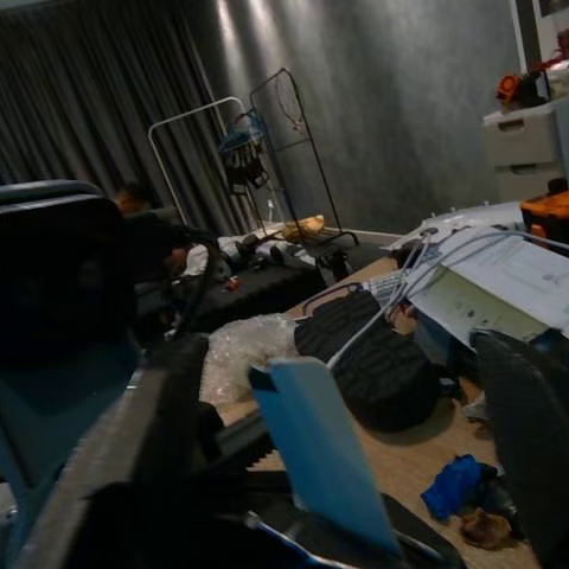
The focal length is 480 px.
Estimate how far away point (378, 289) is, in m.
0.64
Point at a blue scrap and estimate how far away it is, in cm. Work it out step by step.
Location: (459, 479)
Edges: (430, 514), (474, 458)
Apparent span = sqrt((474 - 430)**2 + (514 - 458)**2) = 71 px
True span ~ 4.7 cm
Distance from the camera = focal length * true span / apparent span = 480 * 4.7 / 71 = 31.8 cm
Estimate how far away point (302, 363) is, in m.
0.10
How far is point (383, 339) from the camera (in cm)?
49.5
